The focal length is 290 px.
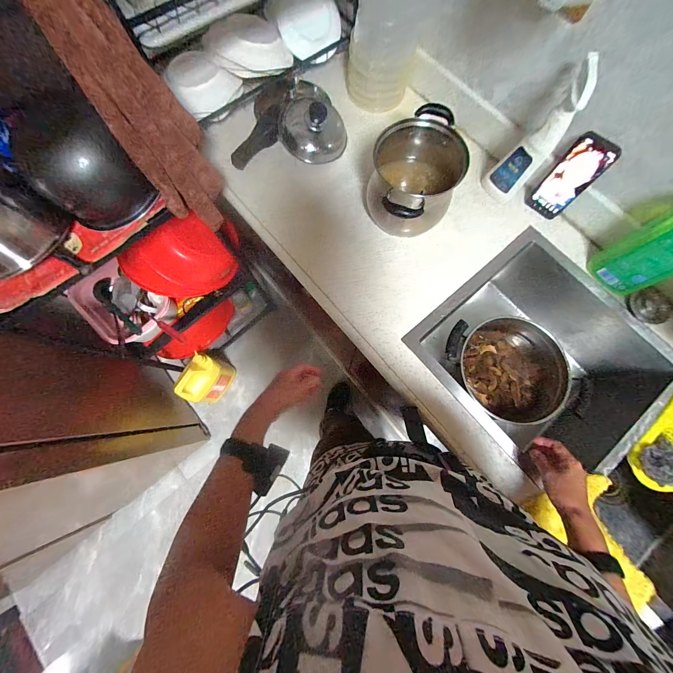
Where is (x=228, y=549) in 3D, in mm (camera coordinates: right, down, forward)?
(-123, 242, 328)

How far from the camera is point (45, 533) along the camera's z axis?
117.1 centimetres

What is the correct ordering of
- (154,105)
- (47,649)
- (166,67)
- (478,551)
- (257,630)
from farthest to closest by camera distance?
(47,649)
(166,67)
(154,105)
(478,551)
(257,630)

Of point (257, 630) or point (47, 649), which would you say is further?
point (47, 649)

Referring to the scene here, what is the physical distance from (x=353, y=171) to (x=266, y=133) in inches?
9.33

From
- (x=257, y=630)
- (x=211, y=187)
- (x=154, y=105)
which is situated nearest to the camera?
(x=257, y=630)

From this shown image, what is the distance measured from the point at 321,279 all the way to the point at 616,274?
26.61 inches

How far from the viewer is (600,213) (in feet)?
2.169

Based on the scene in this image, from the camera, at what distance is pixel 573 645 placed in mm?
177

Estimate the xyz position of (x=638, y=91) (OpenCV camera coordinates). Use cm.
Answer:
(57.7, -46.8, 55.2)

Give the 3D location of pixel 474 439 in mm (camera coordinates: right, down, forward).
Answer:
(274, 205, 577)

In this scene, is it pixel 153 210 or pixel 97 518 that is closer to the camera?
pixel 153 210

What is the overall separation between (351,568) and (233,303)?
1262 millimetres

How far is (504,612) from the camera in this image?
0.573 ft

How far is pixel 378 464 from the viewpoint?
35.3cm

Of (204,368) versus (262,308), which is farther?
(262,308)

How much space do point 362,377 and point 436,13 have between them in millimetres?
1155

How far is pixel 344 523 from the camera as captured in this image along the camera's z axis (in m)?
0.240

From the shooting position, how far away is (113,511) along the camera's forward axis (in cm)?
126.0

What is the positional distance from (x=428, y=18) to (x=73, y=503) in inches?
78.05

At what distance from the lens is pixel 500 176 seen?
0.679m

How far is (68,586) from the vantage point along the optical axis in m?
1.168

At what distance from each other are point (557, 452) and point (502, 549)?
381 millimetres
